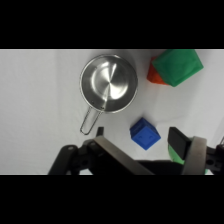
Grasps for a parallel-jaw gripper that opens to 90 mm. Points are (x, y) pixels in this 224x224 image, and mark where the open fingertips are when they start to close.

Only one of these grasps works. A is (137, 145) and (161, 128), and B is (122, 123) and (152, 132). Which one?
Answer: A

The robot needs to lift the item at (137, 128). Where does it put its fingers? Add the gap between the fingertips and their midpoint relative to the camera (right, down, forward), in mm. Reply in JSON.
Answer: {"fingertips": [[129, 137], [151, 121]], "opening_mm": 79, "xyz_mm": [79, 46, 342]}

